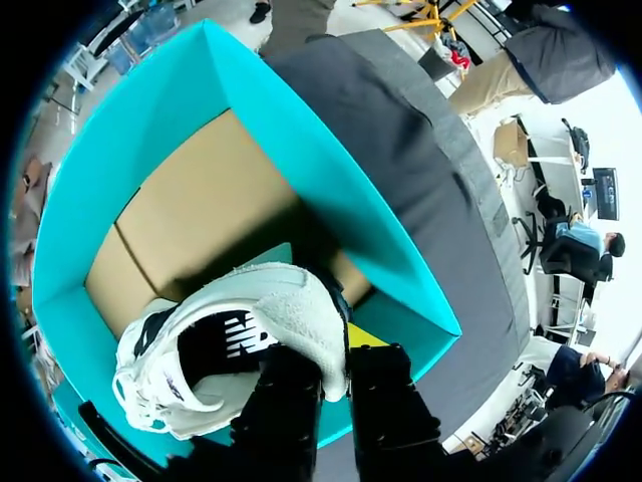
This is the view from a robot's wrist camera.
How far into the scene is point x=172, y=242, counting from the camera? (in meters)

0.183 meters

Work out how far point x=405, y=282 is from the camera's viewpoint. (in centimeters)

14.0 centimeters

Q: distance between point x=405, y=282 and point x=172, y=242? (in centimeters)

23.8 centimeters

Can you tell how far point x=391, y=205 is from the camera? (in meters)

0.250 meters

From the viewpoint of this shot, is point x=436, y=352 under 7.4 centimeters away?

no

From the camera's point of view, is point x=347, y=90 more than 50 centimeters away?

no

